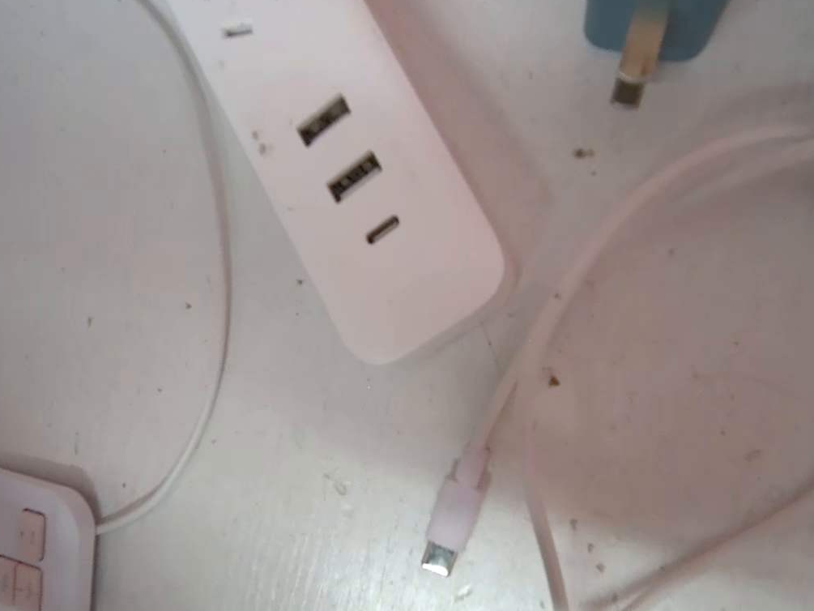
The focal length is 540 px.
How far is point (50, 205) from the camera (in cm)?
17.3
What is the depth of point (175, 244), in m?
0.163
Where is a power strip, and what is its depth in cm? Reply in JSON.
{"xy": [388, 225], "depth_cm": 12.0}
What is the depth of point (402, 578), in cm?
14.7
